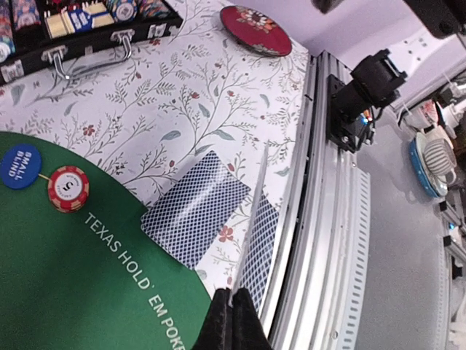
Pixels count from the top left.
[request] What's the as-the-crow-flies distance from the white floral cloth seen at (x=193, y=94) to the blue button seen at (x=22, y=163) in cm?
[reply] 22.2 centimeters
[request] Do you know how wide the blue-patterned playing card seen at (x=185, y=220) is in cm?
[reply] 5.9 centimeters
[request] Which object has the greater depth, the blue-patterned playing card seen at (x=185, y=220) or the white floral cloth seen at (x=193, y=94)?
[reply] the white floral cloth
[request] What depth does the camera see the blue button seen at (x=22, y=163) at in cm?
[reply] 18.3 centimeters
